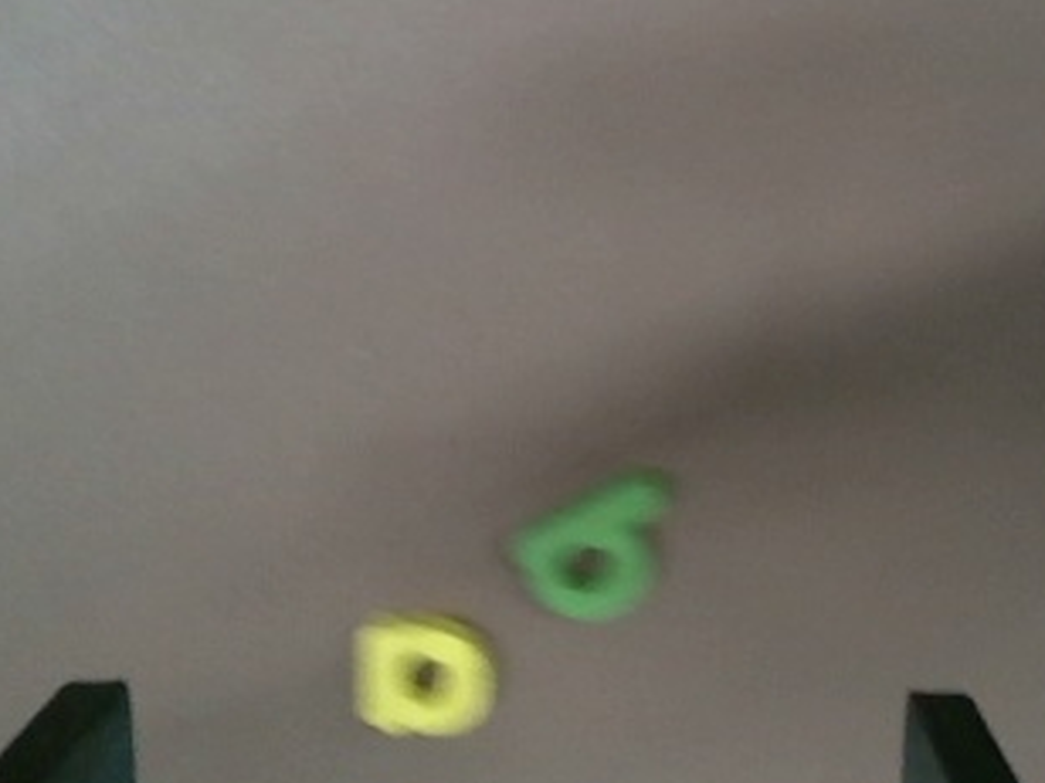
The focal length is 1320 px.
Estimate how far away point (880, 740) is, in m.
0.29
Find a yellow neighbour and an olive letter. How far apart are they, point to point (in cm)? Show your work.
Yellow neighbour: pixel (422, 676), depth ≈ 28.9 cm
Olive letter: pixel (598, 547), depth ≈ 28.1 cm
Difference in the image plane ≈ 4.9 cm
Depth difference = 28.9 − 28.1 = 0.8 cm
Total distance = √(difference in the image plane² + depth difference²) = √(4.9² + 0.8²) = 5.0 cm
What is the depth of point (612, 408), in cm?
27.7
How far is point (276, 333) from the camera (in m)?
0.27
